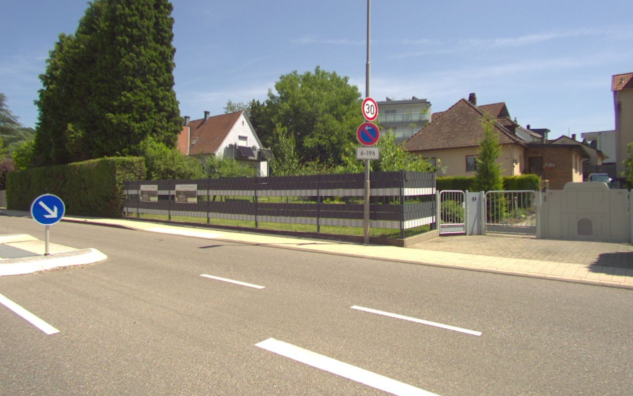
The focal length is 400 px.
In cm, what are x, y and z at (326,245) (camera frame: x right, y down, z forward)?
(23, 118, 1045)

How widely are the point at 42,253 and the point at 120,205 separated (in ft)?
30.4

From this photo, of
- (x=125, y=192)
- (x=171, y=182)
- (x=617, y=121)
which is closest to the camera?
(x=125, y=192)

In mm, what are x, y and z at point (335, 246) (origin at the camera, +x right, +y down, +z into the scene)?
(461, 1175, 10020)

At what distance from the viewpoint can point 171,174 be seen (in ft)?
64.5

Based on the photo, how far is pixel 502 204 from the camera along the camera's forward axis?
14112mm

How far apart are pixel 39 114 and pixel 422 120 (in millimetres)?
47526

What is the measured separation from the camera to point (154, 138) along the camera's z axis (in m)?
21.5

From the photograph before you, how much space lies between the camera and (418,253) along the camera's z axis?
906cm

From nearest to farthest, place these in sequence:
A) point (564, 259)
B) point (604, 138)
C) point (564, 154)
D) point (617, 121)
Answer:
point (564, 259) < point (564, 154) < point (617, 121) < point (604, 138)

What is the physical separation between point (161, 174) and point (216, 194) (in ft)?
25.7

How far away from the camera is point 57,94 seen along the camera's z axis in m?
23.9

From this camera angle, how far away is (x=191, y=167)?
2039cm

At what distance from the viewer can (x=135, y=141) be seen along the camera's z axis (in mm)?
21222

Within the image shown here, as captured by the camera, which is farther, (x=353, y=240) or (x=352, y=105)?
(x=352, y=105)

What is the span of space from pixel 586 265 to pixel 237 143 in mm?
34948

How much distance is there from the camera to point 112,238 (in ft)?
41.1

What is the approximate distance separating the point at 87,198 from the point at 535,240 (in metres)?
19.7

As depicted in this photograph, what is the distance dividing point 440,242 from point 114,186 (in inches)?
593

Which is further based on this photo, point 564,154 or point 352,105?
point 352,105

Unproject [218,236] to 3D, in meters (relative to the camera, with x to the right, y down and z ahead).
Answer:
(-3.10, 1.17, 12.50)

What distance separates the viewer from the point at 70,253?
9341 millimetres
